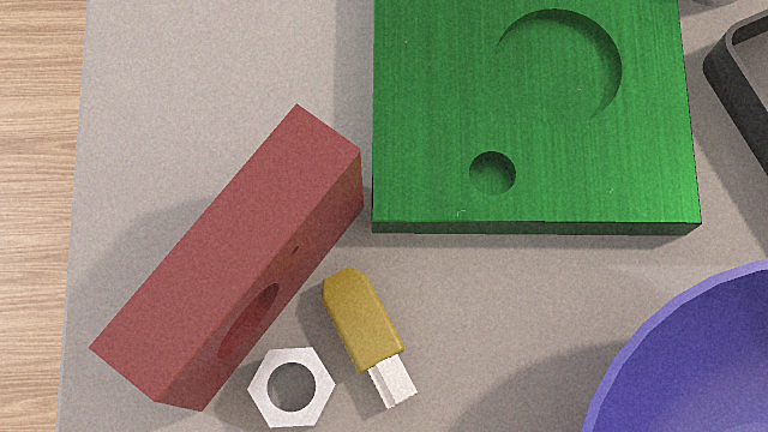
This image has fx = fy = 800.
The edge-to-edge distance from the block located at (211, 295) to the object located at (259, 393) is 0.7 centimetres.
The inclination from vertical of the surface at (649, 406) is 47 deg.
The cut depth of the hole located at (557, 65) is 0.6 centimetres.
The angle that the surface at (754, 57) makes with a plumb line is 90 deg.
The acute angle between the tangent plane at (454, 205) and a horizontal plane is 0 deg.
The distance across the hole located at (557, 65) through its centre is 4.8 centimetres.
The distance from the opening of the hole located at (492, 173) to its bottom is 1.0 centimetres.
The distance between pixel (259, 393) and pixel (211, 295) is 5.3 centimetres.
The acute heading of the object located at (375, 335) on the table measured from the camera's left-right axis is 62 deg.
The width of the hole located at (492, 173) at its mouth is 1.7 centimetres.
